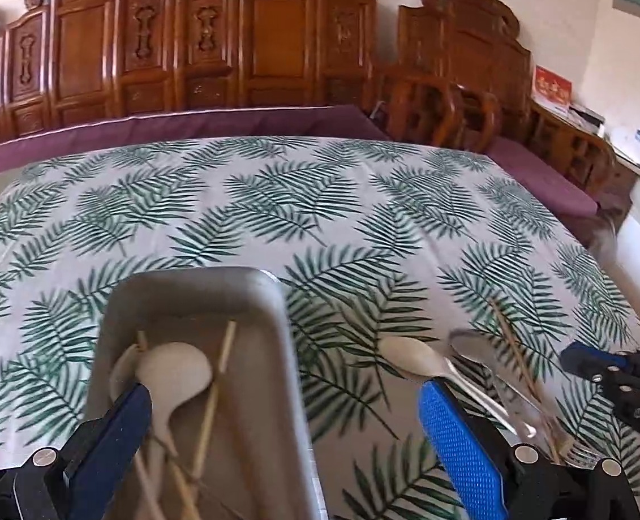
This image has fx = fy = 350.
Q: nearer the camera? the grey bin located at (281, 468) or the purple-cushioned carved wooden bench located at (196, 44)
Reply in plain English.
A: From the camera's viewpoint, the closer of the grey bin located at (281, 468) and the purple-cushioned carved wooden bench located at (196, 44) is the grey bin.
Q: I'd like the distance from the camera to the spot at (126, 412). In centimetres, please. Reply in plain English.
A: From the lens, the spot at (126, 412) is about 8.5 cm away.
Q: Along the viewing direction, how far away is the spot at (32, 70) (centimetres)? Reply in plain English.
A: The depth of the spot at (32, 70) is 79.8 cm.
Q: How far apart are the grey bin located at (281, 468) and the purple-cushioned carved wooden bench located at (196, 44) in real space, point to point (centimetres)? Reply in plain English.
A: In the real scene, the grey bin located at (281, 468) and the purple-cushioned carved wooden bench located at (196, 44) are separated by 121.9 cm, point to point.
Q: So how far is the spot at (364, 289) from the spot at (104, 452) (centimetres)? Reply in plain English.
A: Measured in 3D, the distance from the spot at (364, 289) to the spot at (104, 452) is 26.8 cm.
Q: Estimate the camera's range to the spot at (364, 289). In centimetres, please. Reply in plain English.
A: The range from the camera to the spot at (364, 289) is 31.7 cm.
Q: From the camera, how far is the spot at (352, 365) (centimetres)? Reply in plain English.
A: The spot at (352, 365) sits 25.5 cm from the camera.
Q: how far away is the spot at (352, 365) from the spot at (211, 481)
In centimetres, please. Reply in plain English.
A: Taking depth into account, the spot at (211, 481) and the spot at (352, 365) are 13.3 cm apart.
